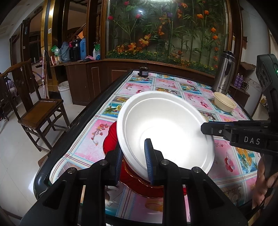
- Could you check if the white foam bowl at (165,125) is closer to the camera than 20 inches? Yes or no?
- yes
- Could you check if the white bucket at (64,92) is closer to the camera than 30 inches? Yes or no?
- no
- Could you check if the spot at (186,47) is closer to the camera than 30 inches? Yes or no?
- no
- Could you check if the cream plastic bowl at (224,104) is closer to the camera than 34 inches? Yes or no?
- yes
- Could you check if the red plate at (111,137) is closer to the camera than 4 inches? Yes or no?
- no
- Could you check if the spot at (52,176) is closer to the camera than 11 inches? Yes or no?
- yes
